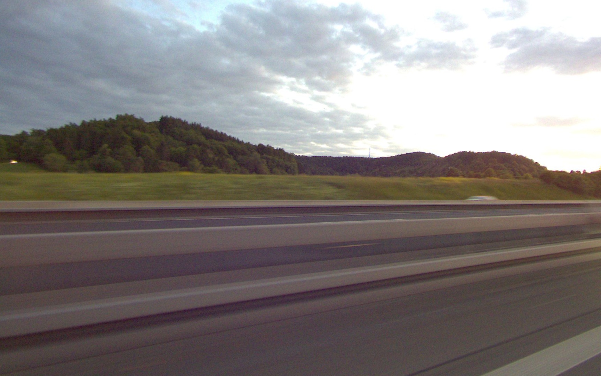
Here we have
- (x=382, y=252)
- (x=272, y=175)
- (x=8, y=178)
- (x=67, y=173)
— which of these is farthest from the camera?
(x=272, y=175)

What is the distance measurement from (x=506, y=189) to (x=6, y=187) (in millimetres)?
77153

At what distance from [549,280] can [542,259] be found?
1.13 meters

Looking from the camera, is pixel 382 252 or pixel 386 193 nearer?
pixel 382 252

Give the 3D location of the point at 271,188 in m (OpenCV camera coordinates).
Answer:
(-3.60, 0.02, 43.44)

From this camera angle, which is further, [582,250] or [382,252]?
[382,252]

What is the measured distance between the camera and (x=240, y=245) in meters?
2.79

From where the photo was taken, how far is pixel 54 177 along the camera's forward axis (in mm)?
37287

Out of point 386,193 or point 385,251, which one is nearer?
point 385,251

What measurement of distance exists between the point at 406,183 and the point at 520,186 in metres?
34.5

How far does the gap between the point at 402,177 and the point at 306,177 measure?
2381cm

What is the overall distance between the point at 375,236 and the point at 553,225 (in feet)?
12.0

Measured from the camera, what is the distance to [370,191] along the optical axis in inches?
1943

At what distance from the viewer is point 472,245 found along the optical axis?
9.41 m

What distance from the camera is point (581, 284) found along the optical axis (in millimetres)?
5538

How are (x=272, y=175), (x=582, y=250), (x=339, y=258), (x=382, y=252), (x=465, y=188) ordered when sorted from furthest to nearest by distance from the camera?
(x=465, y=188)
(x=272, y=175)
(x=382, y=252)
(x=339, y=258)
(x=582, y=250)

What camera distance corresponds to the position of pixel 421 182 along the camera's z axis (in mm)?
62843

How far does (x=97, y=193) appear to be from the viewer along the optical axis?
3354 cm

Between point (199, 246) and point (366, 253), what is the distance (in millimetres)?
4479

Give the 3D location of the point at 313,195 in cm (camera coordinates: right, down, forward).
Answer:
(166, 90, 4444)

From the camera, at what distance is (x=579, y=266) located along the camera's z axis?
6.34 metres

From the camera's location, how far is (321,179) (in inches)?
2101

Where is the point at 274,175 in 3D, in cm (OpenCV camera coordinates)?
(-410, -192, 5394)
